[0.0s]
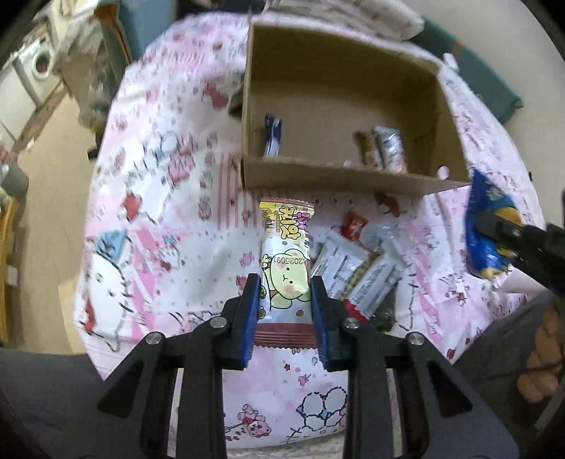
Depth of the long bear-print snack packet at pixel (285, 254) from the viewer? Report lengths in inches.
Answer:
4.8 inches
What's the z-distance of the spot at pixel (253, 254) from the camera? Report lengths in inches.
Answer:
8.6 inches
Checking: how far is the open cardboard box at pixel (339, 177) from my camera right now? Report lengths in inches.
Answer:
7.8 inches
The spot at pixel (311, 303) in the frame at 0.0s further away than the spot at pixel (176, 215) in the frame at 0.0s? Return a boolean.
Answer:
False
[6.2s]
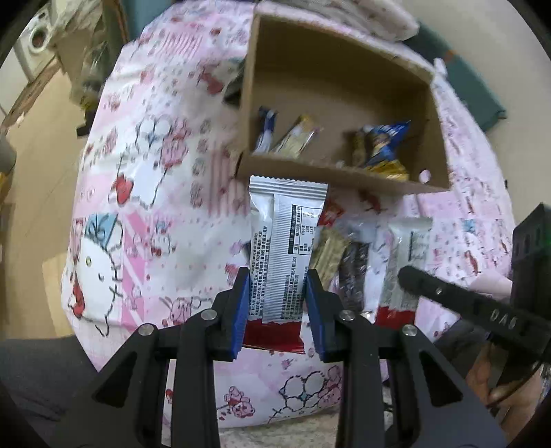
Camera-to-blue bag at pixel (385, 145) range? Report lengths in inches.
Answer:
9.0 inches
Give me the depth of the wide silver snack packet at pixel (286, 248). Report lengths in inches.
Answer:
4.5 inches
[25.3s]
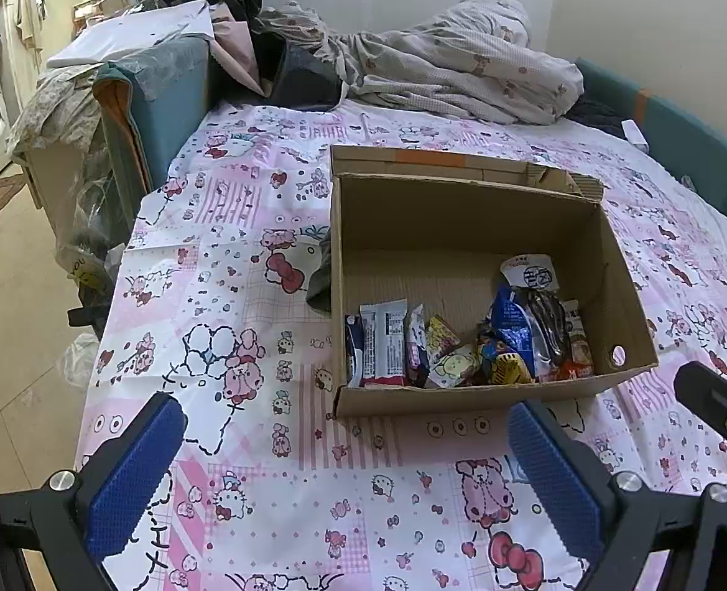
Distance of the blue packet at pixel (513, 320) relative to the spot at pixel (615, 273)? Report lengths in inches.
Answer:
5.2 inches
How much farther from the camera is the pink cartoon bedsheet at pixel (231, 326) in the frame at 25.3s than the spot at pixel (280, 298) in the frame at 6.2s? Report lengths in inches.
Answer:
9.9 inches
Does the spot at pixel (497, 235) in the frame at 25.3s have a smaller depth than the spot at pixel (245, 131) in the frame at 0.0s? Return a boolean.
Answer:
False
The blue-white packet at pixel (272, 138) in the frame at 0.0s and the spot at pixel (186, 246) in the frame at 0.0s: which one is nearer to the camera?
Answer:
The spot at pixel (186, 246) in the frame at 0.0s
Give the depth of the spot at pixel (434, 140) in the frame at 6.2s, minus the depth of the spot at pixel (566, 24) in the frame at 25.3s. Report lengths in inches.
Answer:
-42.7 inches
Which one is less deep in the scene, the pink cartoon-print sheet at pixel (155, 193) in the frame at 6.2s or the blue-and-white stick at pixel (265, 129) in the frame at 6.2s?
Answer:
The pink cartoon-print sheet
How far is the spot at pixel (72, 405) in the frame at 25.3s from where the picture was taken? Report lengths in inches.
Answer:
29.2 inches
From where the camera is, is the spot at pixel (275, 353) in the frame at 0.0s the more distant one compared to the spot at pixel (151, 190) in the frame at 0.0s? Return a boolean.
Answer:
False
